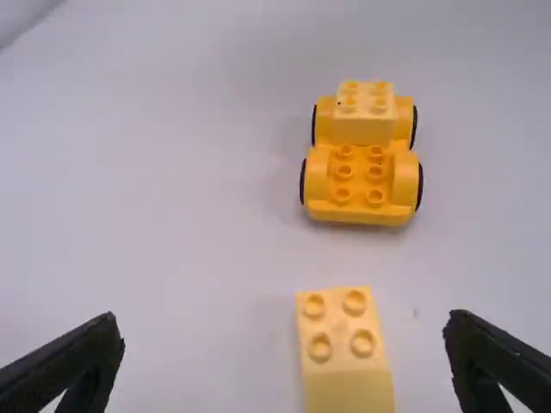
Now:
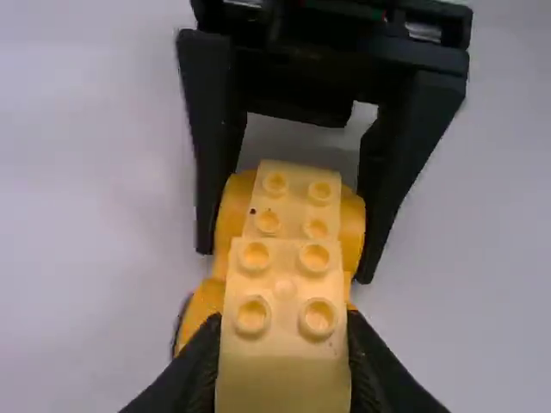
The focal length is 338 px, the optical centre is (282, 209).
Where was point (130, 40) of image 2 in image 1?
[250, 43]
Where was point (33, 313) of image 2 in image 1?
[212, 183]
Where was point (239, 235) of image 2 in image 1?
[334, 123]
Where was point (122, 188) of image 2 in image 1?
[255, 123]
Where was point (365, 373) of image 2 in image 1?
on the gripper
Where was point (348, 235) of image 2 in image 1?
[404, 117]
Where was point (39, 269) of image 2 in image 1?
[212, 164]
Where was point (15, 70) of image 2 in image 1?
[184, 69]
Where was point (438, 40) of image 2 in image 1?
out of view
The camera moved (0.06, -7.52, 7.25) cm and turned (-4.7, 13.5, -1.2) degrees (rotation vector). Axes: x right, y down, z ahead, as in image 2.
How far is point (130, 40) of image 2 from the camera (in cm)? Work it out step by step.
Match in image 1: (250, 43)
Lens distortion: small
Without the rotation = (250, 43) rotated by (4.7, -13.5, 1.2) degrees = (167, -5)
Disparity in y = -5 - 40 = -45 px
Pixels from centre = -5 - 209 = -214 px
Depth = (focal length · move down - pixels from centre · move ahead) / disparity = (338 · (-7.52) - (-214) · 7.25) / (-45) = (-2541.76 - (-1551.5)) / (-45) = -990.26 / (-45) = 22.0 cm
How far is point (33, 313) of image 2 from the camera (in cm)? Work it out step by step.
Match in image 1: (212, 183)
Lens distortion: small
Without the rotation = (212, 183) rotated by (4.7, -13.5, 1.2) degrees = (123, 149)
Disparity in y = 149 - 313 = -164 px
Pixels from centre = 149 - 209 = -60 px
Depth = (focal length · move down - pixels from centre · move ahead) / disparity = (338 · (-7.52) - (-60) · 7.25) / (-164) = (-2541.76 - (-435)) / (-164) = -2106.76 / (-164) = 12.8 cm
